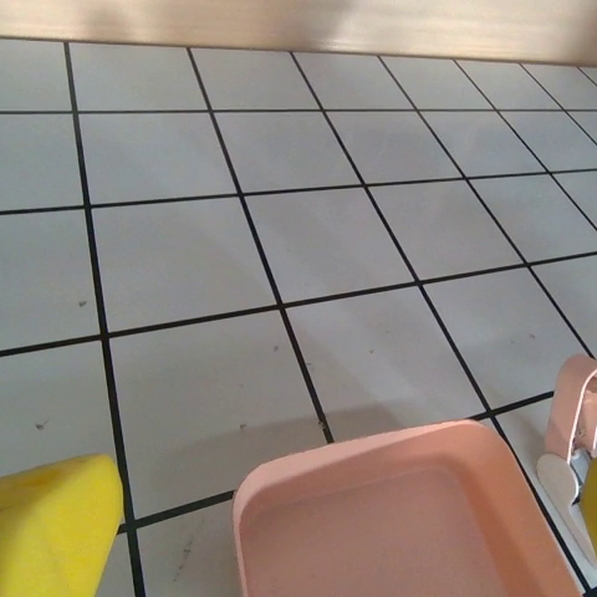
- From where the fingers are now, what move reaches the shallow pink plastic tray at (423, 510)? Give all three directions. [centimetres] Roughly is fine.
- Right 4 centimetres, down 13 centimetres, forward 11 centimetres
